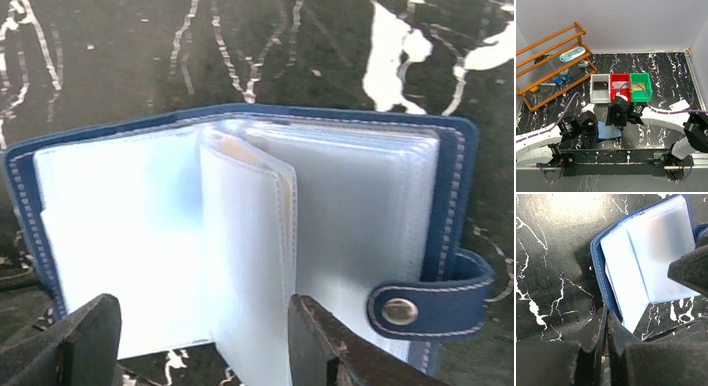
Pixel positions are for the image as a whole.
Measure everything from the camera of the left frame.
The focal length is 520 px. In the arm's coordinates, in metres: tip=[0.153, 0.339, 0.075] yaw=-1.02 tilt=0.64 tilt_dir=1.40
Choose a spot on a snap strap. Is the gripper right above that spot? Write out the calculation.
Snap strap: at (429, 305)
Spot straight below the gripper: (247, 261)
Gap right in the image ≈ 0.059 m
Gap up in the image ≈ -0.002 m
Image right, in the arm's axes = (cos(yaw), sin(yaw)) = (cos(-1.02), sin(-1.02)) = (0.523, -0.852)
Image up, in the arm's axes = (-sin(yaw), cos(yaw)) = (0.852, 0.523)
Move = gap right × image right + gap up × image up = 0.059 × (0.523, -0.852) + (-0.002) × (0.852, 0.523) = (0.029, -0.051) m
New position = tip + move = (0.153, 0.339) + (0.029, -0.051) = (0.182, 0.288) m
Length of the move = √(0.029² + (-0.051)²) = 0.059 m
Lined up (within 0.02 m)? 0.059 ≥ 0.02, so no
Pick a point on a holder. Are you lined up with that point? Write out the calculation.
Holder: at (127, 216)
Spot straight below the gripper: (247, 261)
Gap right in the image ≈ -0.043 m
Gap up in the image ≈ 0.011 m
Image right, in the arm's axes = (cos(yaw), sin(yaw)) = (cos(-1.02), sin(-1.02)) = (0.523, -0.852)
Image up, in the arm's axes = (-sin(yaw), cos(yaw)) = (0.852, 0.523)
Move = gap right × image right + gap up × image up = -0.043 × (0.523, -0.852) + 0.011 × (0.852, 0.523) = (-0.013, 0.042) m
New position = tip + move = (0.153, 0.339) + (-0.013, 0.042) = (0.140, 0.381) m
Length of the move = √((-0.013)² + 0.042²) = 0.044 m
Lined up (within 0.02 m)? 0.044 ≥ 0.02, so no
